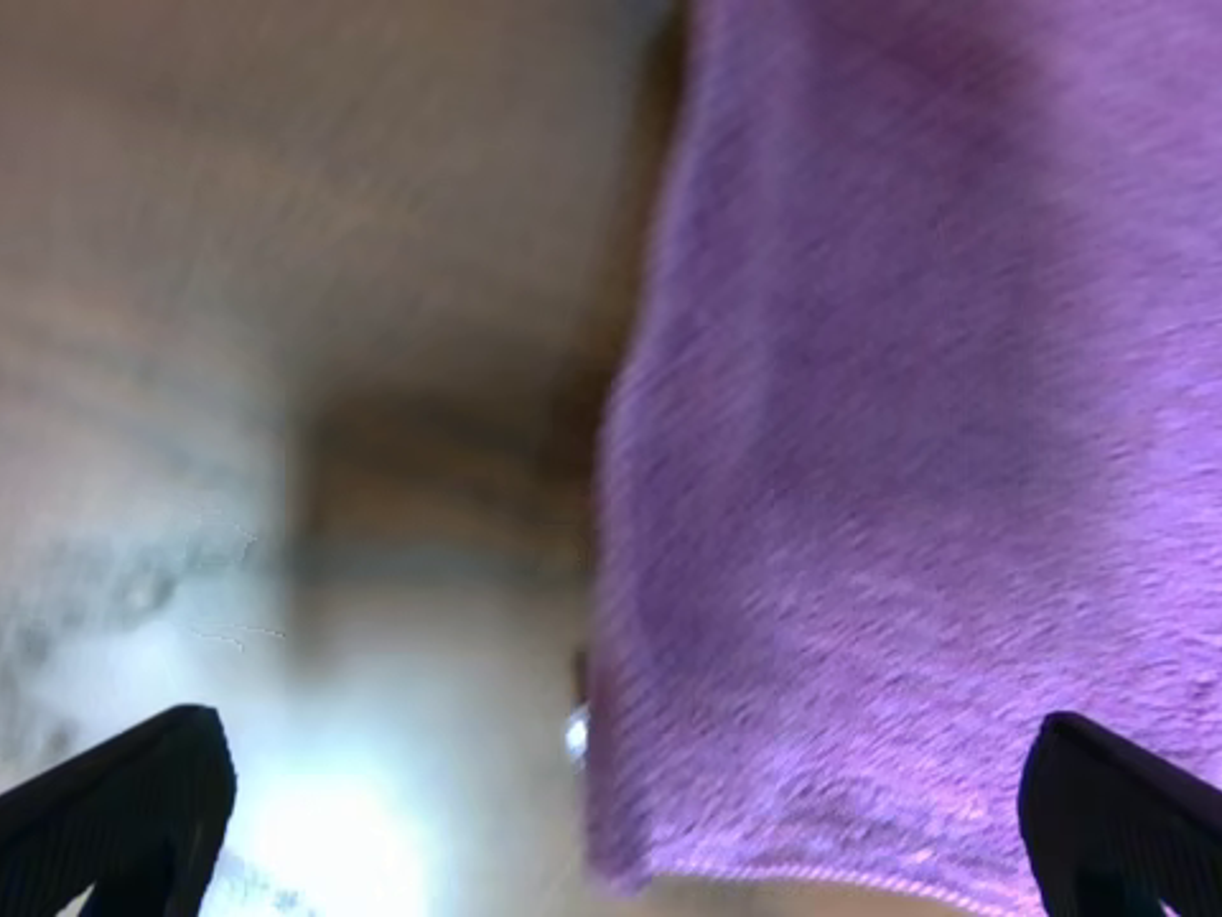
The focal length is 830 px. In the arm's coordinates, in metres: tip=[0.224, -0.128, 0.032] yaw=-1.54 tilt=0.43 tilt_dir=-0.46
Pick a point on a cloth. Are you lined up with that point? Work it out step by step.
Cloth: at (1014, 447)
Spot straight below the gripper: (556, 640)
Gap right in the image ≈ 0.082 m
Gap up in the image ≈ 0.032 m
Image right, in the arm's axes = (cos(yaw), sin(yaw)) = (cos(-1.54), sin(-1.54)) = (0.031, -1.000)
Image up, in the arm's axes = (-sin(yaw), cos(yaw)) = (1.000, 0.031)
Move = gap right × image right + gap up × image up = 0.082 × (0.031, -1.000) + 0.032 × (1.000, 0.031) = (0.035, -0.081) m
Target = tip + move = (0.224, -0.128) + (0.035, -0.081) = (0.259, -0.209) m
Length of the move = √(0.035² + (-0.081)²) = 0.088 m
Lined up (within 0.02 m)? 0.088 ≥ 0.02, so no
